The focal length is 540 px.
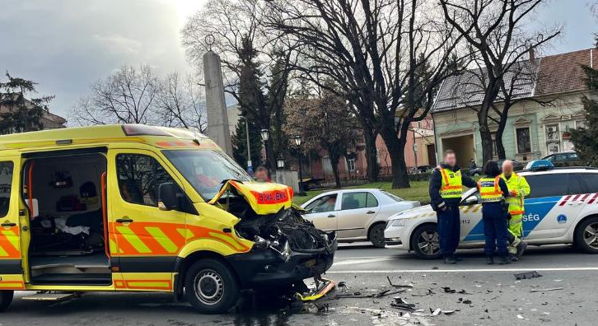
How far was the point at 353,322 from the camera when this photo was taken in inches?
233

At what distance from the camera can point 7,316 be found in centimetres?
747

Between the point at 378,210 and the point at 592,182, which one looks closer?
the point at 592,182

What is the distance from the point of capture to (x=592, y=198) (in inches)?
369

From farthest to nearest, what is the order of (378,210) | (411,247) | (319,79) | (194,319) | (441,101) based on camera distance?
(441,101)
(319,79)
(378,210)
(411,247)
(194,319)

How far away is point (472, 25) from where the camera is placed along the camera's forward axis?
26.0 metres

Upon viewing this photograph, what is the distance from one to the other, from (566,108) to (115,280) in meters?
42.9

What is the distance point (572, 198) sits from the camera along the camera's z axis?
944 centimetres

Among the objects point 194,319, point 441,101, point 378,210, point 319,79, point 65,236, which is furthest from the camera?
point 441,101

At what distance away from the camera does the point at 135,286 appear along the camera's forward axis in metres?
6.70

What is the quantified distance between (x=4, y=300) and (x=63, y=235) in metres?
1.21

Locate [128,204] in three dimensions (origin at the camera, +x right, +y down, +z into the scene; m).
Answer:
(-2.14, 0.52, 6.72)

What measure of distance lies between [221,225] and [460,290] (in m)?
3.30

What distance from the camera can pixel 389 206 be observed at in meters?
12.6

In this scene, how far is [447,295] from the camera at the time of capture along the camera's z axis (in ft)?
22.6

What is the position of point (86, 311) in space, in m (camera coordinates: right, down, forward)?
(-2.97, 2.08, 7.44)

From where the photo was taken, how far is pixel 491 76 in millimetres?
27152

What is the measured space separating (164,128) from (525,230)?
6.45 m

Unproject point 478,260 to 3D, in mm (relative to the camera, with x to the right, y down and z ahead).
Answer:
(3135, 1701, 9353)

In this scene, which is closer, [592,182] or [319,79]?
[592,182]

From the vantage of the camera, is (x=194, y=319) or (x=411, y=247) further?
(x=411, y=247)

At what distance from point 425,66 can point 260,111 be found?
1352 cm

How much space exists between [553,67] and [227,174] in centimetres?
4396
